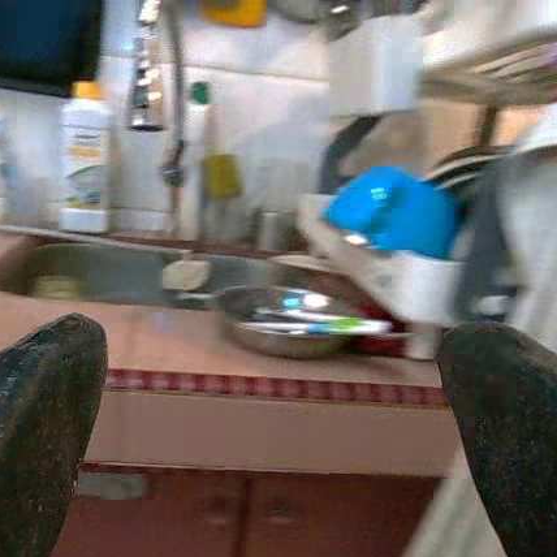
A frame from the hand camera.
**Does the white bottle at 87,120 surpass 1.5 in in width?**
Yep.

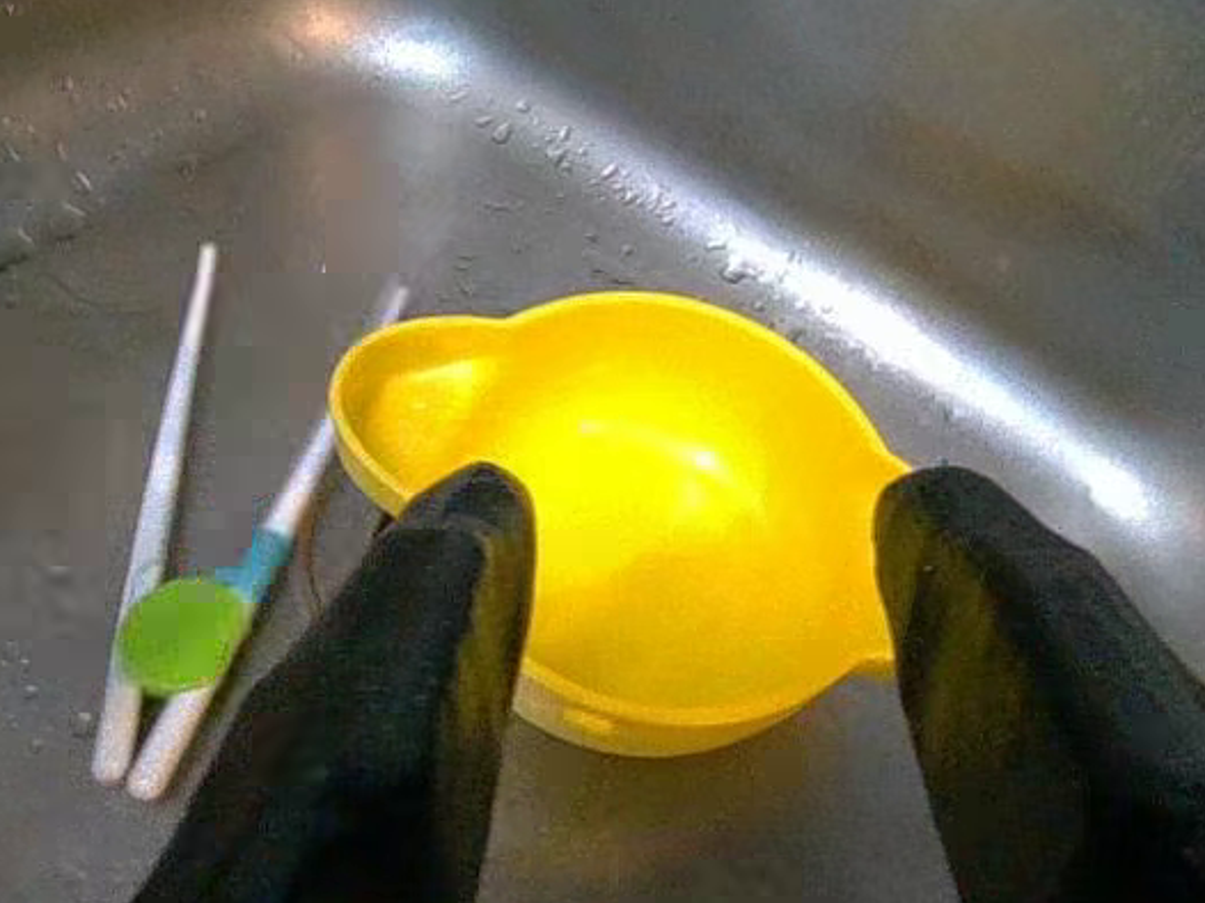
**Does the green blob surpass 0.41 in in width?**
Yep.

